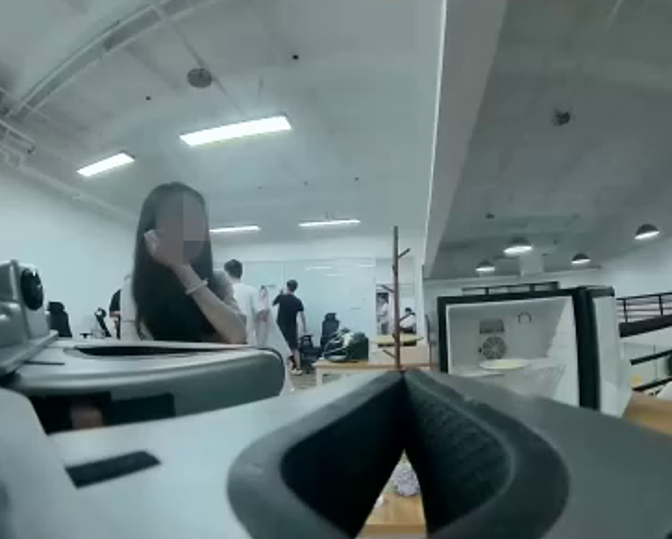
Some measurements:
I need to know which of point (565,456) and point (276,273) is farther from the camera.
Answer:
Point (276,273)
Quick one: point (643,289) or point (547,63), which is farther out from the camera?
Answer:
Point (643,289)
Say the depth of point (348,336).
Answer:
8.3 feet
